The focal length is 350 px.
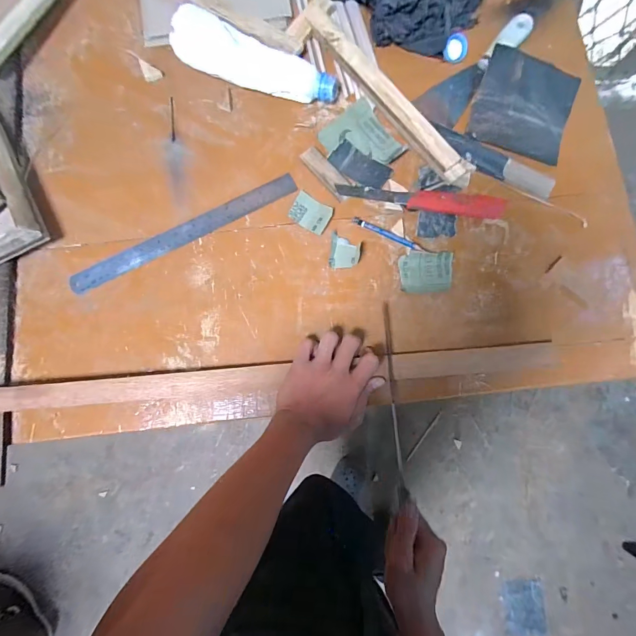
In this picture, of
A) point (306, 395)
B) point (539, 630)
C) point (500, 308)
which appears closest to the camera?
point (306, 395)

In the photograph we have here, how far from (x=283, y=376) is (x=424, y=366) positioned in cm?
17.9

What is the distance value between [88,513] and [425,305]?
4.276 feet

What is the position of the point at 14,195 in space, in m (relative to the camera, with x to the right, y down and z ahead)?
(-0.388, -0.156, 0.449)

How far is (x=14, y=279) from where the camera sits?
461 millimetres

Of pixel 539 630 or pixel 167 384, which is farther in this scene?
pixel 539 630

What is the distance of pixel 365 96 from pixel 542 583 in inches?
58.25

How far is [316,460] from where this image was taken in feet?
3.945

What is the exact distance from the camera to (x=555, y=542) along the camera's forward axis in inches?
45.24

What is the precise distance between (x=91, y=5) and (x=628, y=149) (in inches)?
62.35

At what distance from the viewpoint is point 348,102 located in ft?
1.635

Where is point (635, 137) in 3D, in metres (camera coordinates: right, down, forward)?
(1.088, -0.620, 1.205)

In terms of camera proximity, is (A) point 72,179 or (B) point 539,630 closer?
(A) point 72,179

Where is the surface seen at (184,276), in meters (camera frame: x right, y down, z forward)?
(-0.177, -0.055, 0.466)

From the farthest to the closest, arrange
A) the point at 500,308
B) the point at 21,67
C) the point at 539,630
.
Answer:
the point at 539,630, the point at 21,67, the point at 500,308

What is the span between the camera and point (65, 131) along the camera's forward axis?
49.1 cm

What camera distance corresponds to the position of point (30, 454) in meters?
1.155

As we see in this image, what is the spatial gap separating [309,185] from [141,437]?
1091 millimetres

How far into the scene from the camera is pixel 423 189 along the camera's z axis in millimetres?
467

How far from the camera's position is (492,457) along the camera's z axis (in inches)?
47.02

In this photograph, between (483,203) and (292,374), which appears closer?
(292,374)

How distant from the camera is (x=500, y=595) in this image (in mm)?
1124

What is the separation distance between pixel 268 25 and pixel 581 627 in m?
1.748
